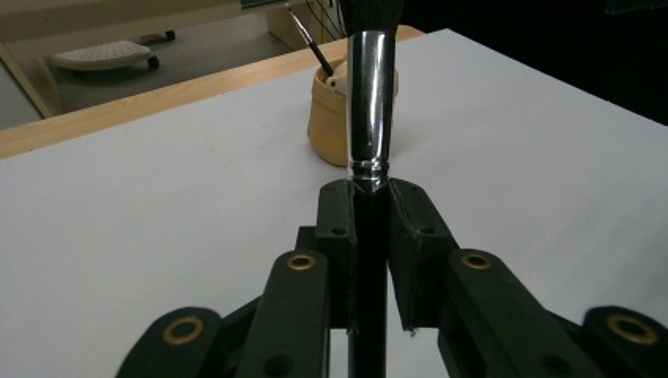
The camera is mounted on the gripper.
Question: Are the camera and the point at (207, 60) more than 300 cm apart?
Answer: no

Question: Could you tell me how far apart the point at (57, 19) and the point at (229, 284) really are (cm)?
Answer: The actual distance between the point at (57, 19) and the point at (229, 284) is close to 134.9 cm.

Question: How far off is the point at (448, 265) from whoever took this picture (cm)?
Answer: The camera's distance to the point at (448, 265) comes out to 6.9 cm.

